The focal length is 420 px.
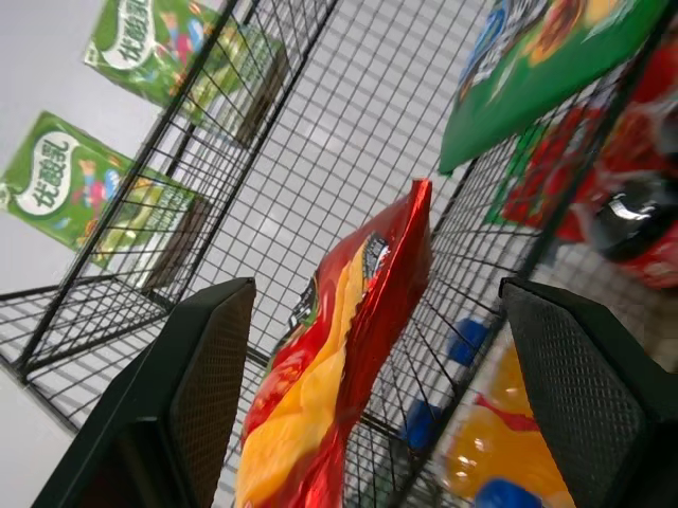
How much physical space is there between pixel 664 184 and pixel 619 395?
0.846 feet

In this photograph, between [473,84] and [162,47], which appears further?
[162,47]

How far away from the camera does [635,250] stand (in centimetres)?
26.2

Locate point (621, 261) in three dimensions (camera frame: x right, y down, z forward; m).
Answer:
(0.184, 0.004, 0.269)

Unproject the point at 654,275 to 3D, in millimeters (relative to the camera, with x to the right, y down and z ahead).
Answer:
(200, 13, 261)

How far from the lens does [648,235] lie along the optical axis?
0.256 m

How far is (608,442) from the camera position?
6.5cm

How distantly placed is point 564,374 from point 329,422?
0.056 m

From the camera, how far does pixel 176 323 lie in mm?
76

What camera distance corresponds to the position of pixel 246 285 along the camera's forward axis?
0.399ft

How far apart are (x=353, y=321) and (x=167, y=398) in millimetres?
57

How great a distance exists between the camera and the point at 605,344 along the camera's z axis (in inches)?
2.77

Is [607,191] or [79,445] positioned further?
[607,191]

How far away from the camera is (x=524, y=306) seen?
9.9 centimetres

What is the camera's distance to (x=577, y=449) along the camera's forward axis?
73 mm

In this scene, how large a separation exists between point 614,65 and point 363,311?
4.40 inches

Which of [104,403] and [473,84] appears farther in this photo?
[473,84]

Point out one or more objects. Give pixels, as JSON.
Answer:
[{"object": "bag", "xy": [339, 349]}]
